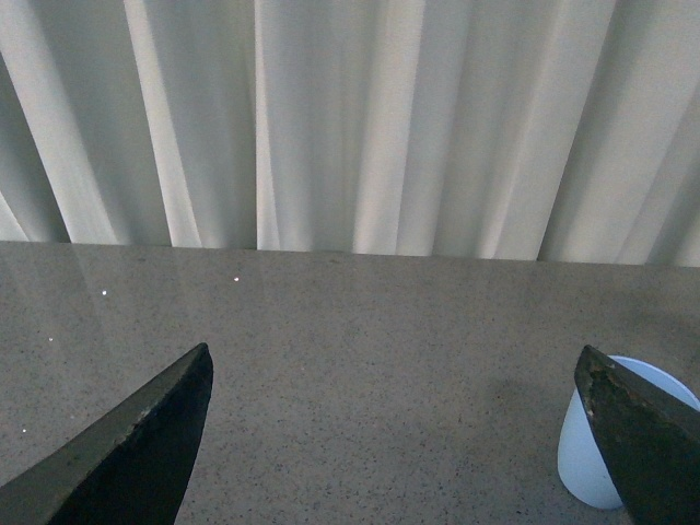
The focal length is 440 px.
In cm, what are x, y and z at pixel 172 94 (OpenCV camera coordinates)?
(-21.3, -20.9, 52.1)

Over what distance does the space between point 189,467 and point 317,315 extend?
44.7 centimetres

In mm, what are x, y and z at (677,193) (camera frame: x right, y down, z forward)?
(452, -104, 595)

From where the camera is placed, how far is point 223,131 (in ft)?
1.951

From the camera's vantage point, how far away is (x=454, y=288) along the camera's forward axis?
59.4 cm

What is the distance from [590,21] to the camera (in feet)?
1.556

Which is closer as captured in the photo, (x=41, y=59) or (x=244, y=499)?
(x=244, y=499)

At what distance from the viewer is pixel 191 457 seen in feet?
0.293

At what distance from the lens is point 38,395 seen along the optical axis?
0.416 m

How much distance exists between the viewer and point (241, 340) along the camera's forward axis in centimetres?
49.3

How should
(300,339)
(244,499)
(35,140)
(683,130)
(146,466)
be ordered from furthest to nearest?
(35,140)
(683,130)
(300,339)
(244,499)
(146,466)

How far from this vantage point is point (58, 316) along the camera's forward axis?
0.518 metres

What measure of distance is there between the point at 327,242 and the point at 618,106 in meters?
0.430

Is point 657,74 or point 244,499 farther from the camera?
point 657,74

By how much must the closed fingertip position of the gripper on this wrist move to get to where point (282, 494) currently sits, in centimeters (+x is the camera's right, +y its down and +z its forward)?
(-6.1, 15.6, 23.9)

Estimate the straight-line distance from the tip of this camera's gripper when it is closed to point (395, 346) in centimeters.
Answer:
39.7

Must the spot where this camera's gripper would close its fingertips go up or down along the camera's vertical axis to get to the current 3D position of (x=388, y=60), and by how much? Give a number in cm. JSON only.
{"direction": "up", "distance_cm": 26.5}

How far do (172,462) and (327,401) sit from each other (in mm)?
353

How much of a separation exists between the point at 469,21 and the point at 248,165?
0.339 m

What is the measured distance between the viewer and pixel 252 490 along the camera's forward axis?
344 mm

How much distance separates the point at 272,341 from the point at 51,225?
44.3cm

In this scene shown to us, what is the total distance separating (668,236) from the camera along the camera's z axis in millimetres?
644

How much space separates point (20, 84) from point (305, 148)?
352mm

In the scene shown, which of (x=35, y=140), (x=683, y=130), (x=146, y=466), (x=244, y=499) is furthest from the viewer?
(x=35, y=140)

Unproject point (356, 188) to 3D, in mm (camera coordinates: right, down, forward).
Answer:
(9, -116, 631)

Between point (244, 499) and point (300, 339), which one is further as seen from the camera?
point (300, 339)

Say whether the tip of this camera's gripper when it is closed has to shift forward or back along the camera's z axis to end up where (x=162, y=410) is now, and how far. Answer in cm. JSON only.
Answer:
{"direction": "back", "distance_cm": 2.6}
